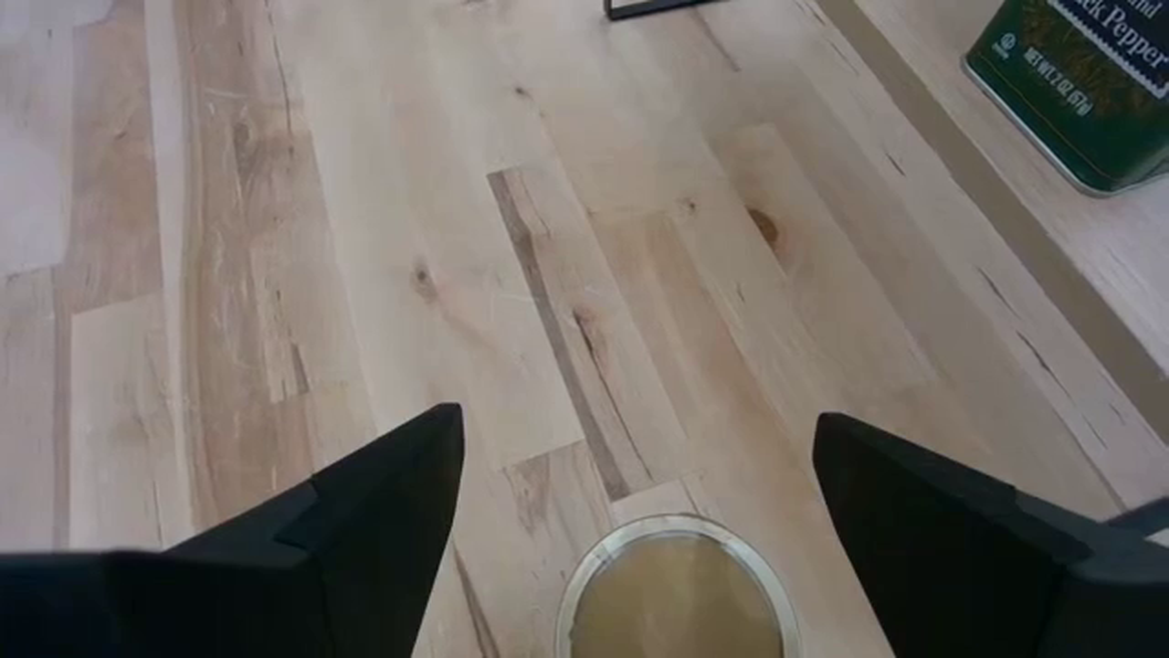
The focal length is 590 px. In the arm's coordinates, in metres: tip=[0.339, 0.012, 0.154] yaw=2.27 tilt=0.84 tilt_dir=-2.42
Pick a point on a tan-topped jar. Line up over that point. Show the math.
Tan-topped jar: at (676, 591)
Where the gripper would land: (617, 554)
Error right in the picture ≈ 0.011 m
Error up in the picture ≈ -0.022 m
Picture right, in the arm's axes = (cos(yaw), sin(yaw)) = (cos(2.27), sin(2.27)) = (-0.644, 0.765)
Picture up, in the arm's axes = (-sin(yaw), cos(yaw)) = (-0.765, -0.644)
Move = error right × picture right + error up × picture up = 0.011 × (-0.644, 0.765) + (-0.022) × (-0.765, -0.644) = (0.010, 0.023) m
New position = tip + move = (0.339, 0.012) + (0.010, 0.023) = (0.349, 0.035) m
Distance to move = √(0.010² + 0.023²) = 0.025 m
Lined up before the move (within 0.02 m)? 0.025 ≥ 0.02, so no
